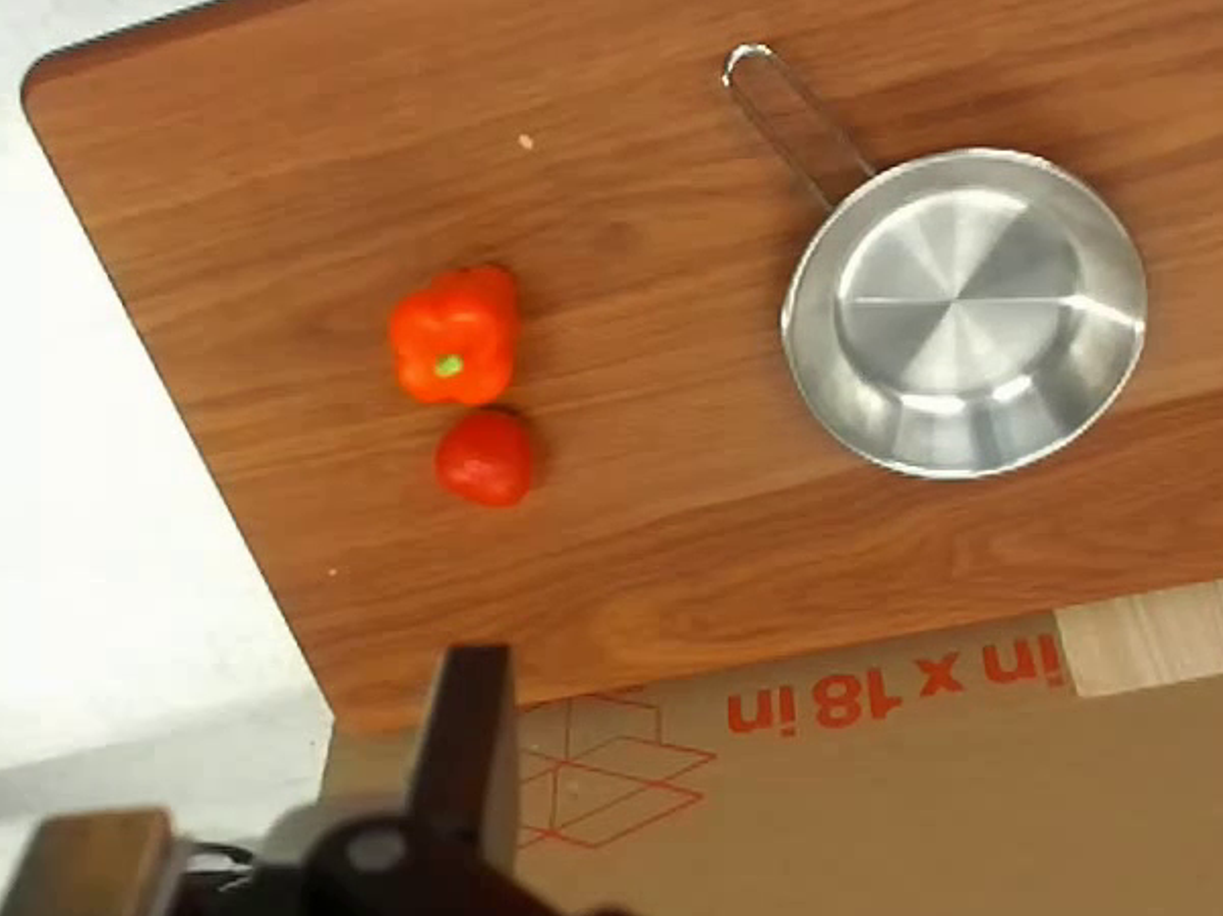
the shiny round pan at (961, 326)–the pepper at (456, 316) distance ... 19.8cm
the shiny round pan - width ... 13.5cm
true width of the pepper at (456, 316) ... 4.7cm
